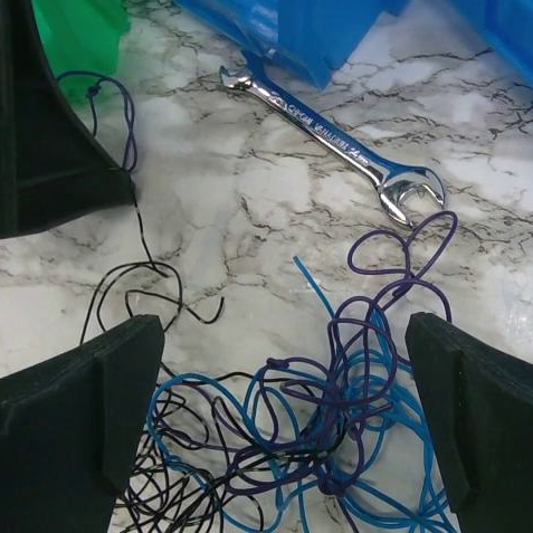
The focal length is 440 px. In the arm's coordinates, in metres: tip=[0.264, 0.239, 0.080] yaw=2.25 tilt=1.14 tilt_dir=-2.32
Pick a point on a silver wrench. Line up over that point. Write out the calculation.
Silver wrench: at (332, 131)
Spot straight below the gripper: (329, 339)
Offset right in the picture ≈ 0.007 m
Offset up in the picture ≈ 0.105 m
Picture right, in the arm's axes = (cos(yaw), sin(yaw)) = (cos(2.25), sin(2.25)) = (-0.628, 0.778)
Picture up, in the arm's axes = (-sin(yaw), cos(yaw)) = (-0.778, -0.628)
Move = offset right × picture right + offset up × picture up = 0.007 × (-0.628, 0.778) + 0.105 × (-0.778, -0.628) = (-0.086, -0.060) m
New position = tip + move = (0.264, 0.239) + (-0.086, -0.060) = (0.178, 0.179) m
Distance to move = √((-0.086)² + (-0.060)²) = 0.105 m
Lined up before the move (within 0.02 m)? 0.105 ≥ 0.02, so no
